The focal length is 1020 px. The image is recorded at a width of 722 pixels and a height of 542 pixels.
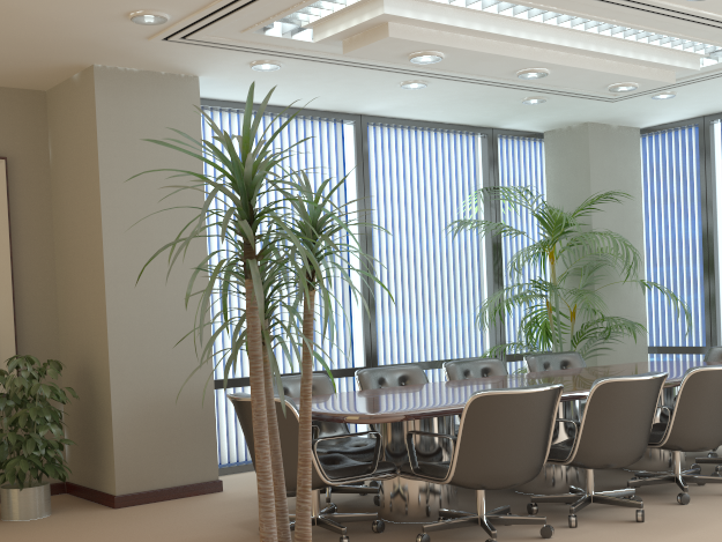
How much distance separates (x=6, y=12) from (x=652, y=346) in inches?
284

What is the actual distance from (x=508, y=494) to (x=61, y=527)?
9.59 feet

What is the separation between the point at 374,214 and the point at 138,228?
277cm

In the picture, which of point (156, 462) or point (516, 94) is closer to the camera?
point (156, 462)

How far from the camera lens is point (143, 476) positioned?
23.4 ft

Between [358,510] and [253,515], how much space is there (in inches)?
26.6

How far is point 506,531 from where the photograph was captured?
5683 mm

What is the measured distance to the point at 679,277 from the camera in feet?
34.0

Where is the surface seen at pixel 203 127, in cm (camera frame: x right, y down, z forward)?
(-128, -116, 848)

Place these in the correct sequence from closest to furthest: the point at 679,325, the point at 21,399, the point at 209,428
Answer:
the point at 21,399
the point at 209,428
the point at 679,325

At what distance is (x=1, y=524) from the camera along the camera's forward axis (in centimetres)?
664

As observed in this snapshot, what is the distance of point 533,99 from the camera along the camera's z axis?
345 inches

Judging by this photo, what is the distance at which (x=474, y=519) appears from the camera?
5.52 meters

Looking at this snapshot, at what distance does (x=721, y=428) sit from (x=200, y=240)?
3.84 m

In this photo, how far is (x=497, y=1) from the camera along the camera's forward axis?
239 inches

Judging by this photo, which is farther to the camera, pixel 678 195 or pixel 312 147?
pixel 678 195

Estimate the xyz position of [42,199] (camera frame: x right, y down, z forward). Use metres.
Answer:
(-2.39, -0.53, 7.79)

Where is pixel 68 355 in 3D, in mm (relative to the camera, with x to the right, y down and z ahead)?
(-2175, 633, 7645)

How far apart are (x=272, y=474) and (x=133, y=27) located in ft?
12.2

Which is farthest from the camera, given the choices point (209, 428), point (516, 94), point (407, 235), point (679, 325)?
point (679, 325)

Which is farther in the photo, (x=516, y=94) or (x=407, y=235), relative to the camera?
(x=407, y=235)

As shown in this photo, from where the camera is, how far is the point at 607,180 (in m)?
10.2

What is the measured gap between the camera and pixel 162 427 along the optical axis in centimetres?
723
